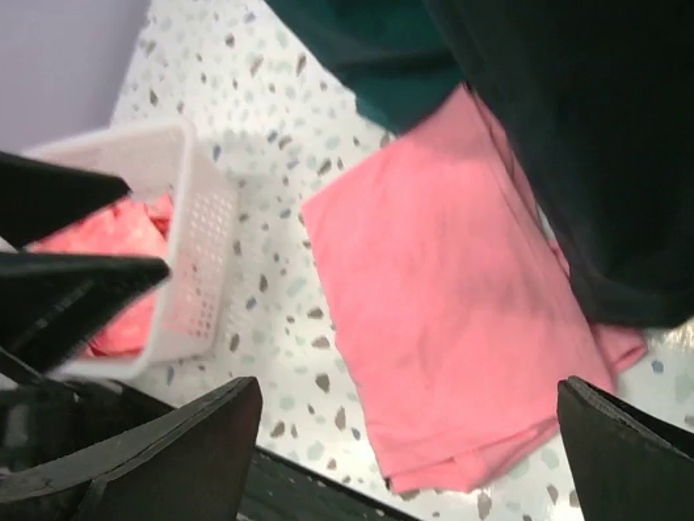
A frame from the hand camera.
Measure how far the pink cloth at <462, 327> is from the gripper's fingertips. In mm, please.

Around 278mm, I'd say.

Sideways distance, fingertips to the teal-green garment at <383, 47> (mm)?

Just about 19mm to the left.

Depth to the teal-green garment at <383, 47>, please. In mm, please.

I'd estimate 382mm.

